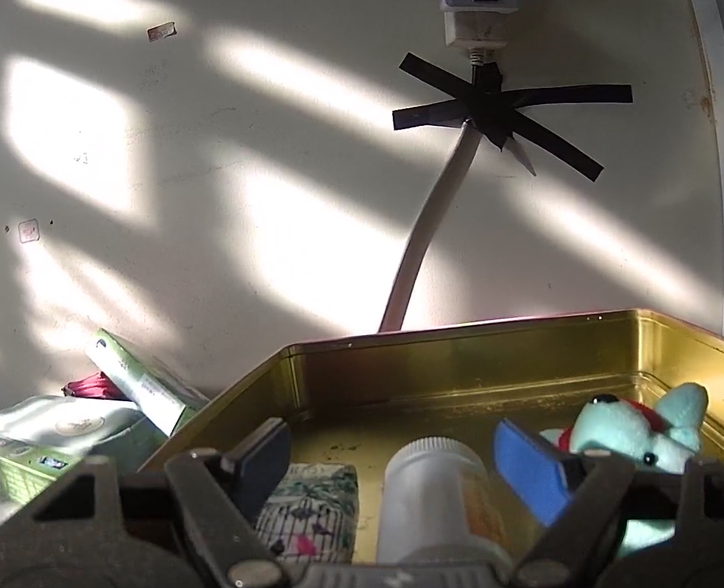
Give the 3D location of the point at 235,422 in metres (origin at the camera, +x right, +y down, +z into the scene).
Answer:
(-0.069, 0.069, 0.251)

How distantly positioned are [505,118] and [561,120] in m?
0.055

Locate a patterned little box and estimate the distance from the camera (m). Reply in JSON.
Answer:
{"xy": [315, 510], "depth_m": 0.177}

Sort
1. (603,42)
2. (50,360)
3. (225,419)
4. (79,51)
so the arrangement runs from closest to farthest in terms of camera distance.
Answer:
1. (225,419)
2. (603,42)
3. (79,51)
4. (50,360)

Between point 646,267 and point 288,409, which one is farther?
point 646,267

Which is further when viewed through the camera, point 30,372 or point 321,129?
point 30,372

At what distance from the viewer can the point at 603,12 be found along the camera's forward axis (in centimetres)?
37.8

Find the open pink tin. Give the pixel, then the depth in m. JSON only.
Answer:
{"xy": [519, 353], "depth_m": 0.375}

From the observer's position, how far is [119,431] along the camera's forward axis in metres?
0.305

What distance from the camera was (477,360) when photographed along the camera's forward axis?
1.249 ft

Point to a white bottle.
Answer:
[430, 494]

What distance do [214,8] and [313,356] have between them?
0.348 meters

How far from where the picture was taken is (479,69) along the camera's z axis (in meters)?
0.390

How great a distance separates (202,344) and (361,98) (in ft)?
0.907

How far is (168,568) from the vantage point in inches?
2.13

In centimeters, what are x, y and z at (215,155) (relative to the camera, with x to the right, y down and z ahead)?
(-13.8, -13.0, 42.9)

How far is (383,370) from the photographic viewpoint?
1.285 feet

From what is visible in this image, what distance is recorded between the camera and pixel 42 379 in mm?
486

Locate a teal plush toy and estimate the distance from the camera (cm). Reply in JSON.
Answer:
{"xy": [643, 429], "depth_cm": 15.6}

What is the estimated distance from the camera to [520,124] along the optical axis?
402 millimetres

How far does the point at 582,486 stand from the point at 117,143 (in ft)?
1.628
